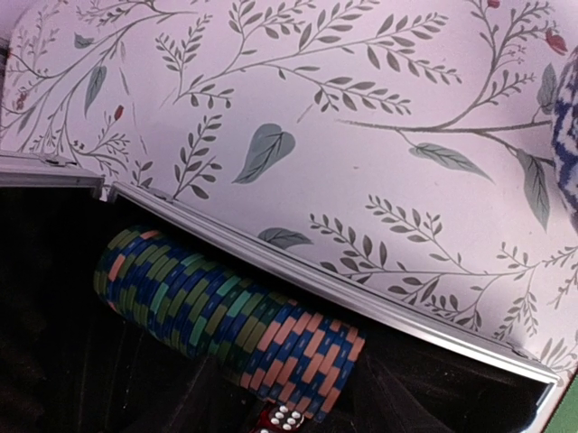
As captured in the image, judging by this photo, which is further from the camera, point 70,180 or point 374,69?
point 374,69

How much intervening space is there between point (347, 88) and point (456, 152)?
0.06m

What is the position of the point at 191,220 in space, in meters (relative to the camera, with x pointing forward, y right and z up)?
(0.106, -0.034, -0.003)

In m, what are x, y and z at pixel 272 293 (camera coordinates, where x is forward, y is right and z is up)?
(0.102, -0.005, -0.028)

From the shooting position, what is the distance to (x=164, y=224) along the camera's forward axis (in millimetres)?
111

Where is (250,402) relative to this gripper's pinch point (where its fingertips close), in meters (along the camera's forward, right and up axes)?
(0.034, -0.017, -0.039)

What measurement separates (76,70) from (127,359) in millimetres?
179

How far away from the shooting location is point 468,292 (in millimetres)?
118

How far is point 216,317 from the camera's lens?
92 mm

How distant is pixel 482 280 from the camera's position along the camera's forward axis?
11.7cm

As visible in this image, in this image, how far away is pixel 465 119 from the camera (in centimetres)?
11.8

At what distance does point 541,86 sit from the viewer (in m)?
0.11

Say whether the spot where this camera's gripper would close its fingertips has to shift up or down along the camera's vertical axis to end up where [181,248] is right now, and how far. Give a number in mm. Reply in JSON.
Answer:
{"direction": "up", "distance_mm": 38}

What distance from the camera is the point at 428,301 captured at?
12.2 cm

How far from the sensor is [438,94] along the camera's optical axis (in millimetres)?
119

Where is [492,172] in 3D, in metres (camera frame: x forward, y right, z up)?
(0.116, 0.092, 0.018)

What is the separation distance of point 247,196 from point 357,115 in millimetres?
59

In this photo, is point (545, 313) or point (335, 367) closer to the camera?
point (335, 367)

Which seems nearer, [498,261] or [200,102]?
[498,261]

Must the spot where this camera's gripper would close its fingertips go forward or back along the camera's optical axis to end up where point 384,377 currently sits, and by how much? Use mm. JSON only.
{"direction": "back", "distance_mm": 21}

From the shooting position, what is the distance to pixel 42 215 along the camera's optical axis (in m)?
0.09

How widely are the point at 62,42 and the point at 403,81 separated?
8.89 inches

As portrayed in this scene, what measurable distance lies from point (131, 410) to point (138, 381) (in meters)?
0.03

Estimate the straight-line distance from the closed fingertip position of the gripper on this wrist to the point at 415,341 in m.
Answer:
0.05

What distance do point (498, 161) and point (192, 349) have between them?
0.482 ft
